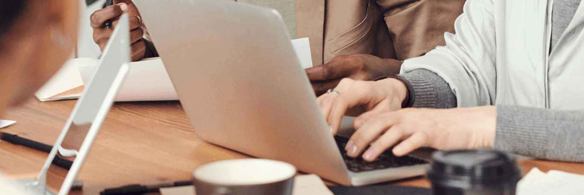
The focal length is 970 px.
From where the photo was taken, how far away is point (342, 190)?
44.4 inches

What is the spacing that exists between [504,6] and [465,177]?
1.07m

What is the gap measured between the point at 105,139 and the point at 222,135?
7.9 inches

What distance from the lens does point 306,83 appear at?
3.57ft

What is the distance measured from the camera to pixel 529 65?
1721 millimetres

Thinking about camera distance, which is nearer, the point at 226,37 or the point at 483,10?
the point at 226,37

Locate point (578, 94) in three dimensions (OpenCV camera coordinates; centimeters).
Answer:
(48, -1, 167)

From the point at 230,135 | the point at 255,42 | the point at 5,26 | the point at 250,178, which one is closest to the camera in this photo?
the point at 5,26

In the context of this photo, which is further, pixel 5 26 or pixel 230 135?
pixel 230 135

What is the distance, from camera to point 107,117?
1.61 metres

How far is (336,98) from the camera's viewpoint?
1447mm

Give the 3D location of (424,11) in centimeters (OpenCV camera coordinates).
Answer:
(29, -19, 217)

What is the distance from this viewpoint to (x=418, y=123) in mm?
1307

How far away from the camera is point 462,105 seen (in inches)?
68.6

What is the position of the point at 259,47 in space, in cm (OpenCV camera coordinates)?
(-4, -6, 113)

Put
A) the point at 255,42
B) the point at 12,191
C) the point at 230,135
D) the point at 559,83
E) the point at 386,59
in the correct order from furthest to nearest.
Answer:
the point at 386,59 > the point at 559,83 > the point at 230,135 > the point at 255,42 > the point at 12,191

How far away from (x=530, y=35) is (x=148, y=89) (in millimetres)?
666

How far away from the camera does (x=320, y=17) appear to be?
7.30 feet

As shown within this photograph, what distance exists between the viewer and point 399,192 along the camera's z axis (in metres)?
1.11

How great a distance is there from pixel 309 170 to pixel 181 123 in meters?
0.40

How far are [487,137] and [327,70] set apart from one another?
49 centimetres

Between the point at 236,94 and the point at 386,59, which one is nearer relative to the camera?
the point at 236,94

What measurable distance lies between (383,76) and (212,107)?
627 mm
